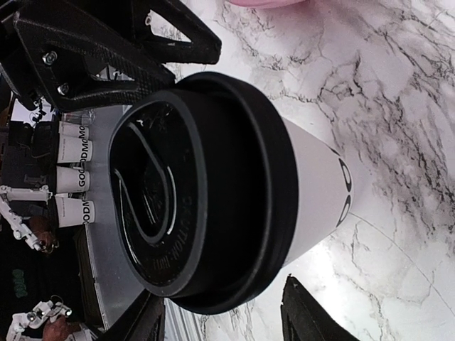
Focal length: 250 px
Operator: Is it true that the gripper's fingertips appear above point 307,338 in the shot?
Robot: Yes.
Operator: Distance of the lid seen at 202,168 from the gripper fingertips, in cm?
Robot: 6.3 cm in a straight line.
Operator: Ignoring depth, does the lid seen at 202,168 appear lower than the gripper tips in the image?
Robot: No.
